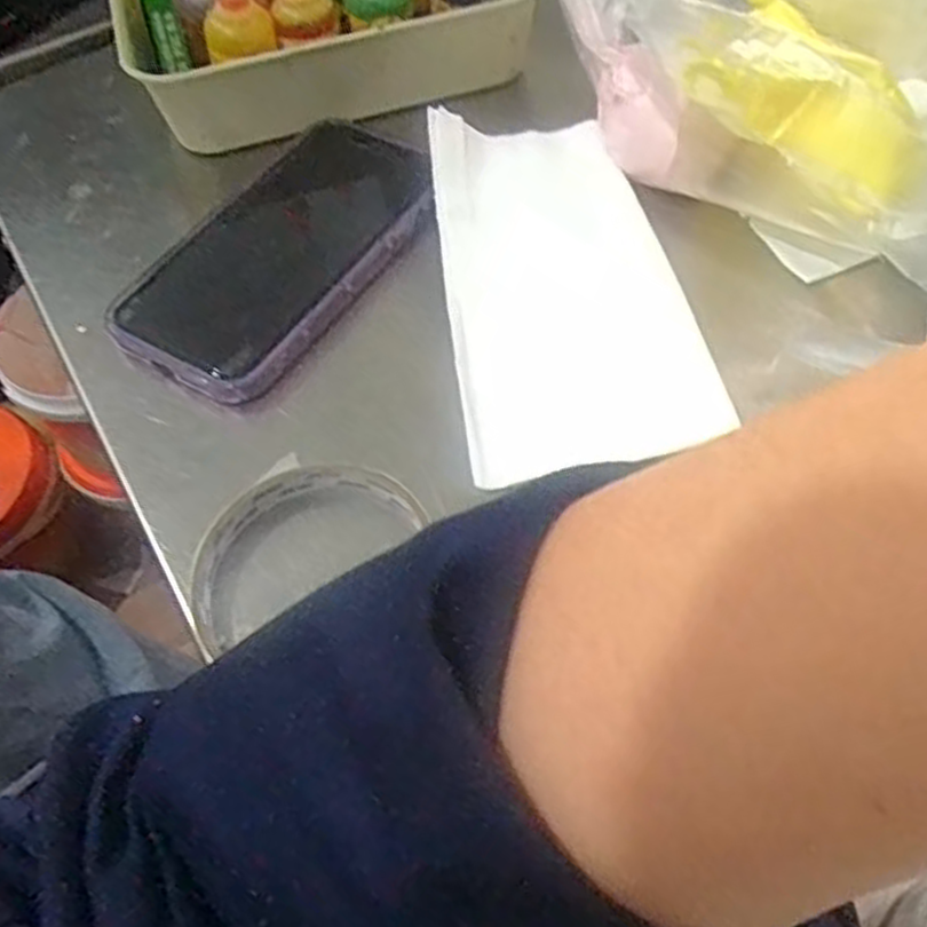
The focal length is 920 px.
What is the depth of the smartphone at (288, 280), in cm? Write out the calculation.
Edge pixels: (399, 142), (167, 376)
Actual size parallel to the image plane: about 14.2 cm
Size in pixels = sqrt((399 - 167)^2 + (376 - 142)^2) = 330 px
Distance = focal length * actual size / size in pixels = 920 * 14.2 / 330 = 39.6 cm
